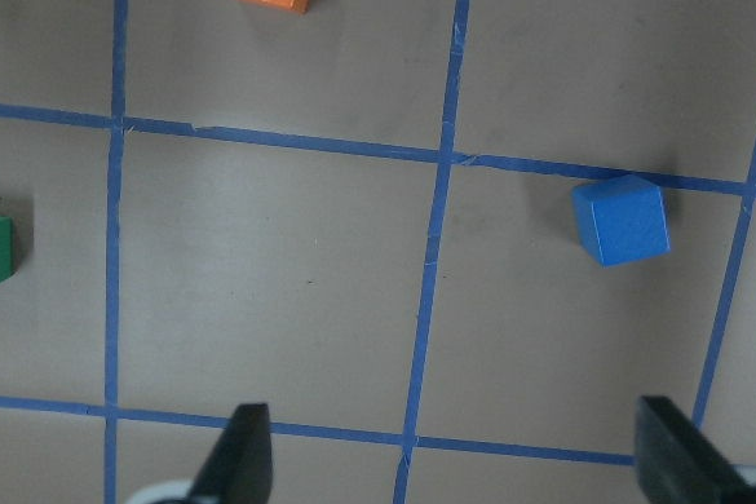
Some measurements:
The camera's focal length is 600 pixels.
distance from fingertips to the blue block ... 0.291 m.
